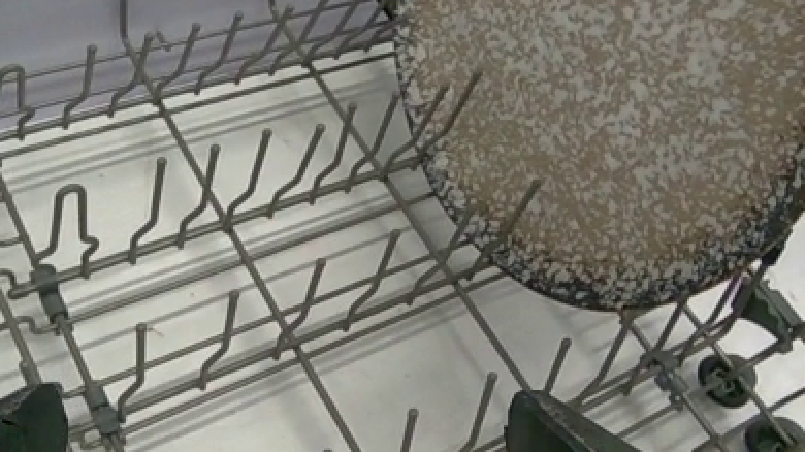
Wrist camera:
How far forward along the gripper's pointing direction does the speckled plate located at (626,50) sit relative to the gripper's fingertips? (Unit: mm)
263 mm.
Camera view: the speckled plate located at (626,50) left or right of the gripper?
Right.
